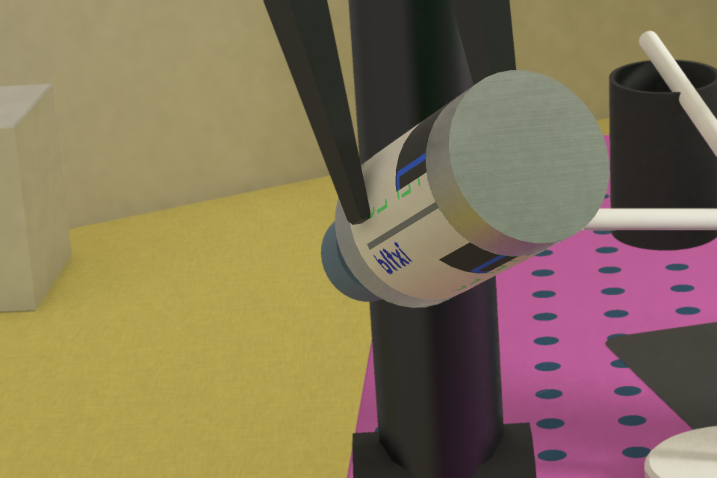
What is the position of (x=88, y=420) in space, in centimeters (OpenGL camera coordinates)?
(-47.4, -31.8, -373.1)

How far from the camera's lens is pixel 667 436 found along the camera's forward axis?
1419 mm

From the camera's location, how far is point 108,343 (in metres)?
4.112

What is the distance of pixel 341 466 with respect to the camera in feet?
11.340

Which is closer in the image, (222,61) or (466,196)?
(466,196)

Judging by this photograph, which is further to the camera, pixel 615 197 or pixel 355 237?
pixel 615 197

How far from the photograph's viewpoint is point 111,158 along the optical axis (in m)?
4.909

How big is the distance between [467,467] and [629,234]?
41.5 cm

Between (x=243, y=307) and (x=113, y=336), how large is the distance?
27.8cm

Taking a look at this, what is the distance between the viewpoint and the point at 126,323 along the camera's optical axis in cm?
422.5

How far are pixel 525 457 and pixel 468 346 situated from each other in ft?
0.213

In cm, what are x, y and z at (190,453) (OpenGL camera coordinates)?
(-28.0, -35.9, -355.2)

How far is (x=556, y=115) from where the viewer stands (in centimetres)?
59.4

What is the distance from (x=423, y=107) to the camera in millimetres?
973

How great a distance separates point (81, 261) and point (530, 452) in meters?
3.679

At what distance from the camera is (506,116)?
58.7 cm

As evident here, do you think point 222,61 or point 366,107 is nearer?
point 366,107

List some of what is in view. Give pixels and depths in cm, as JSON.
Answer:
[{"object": "mug", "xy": [660, 151], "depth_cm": 136.9}]
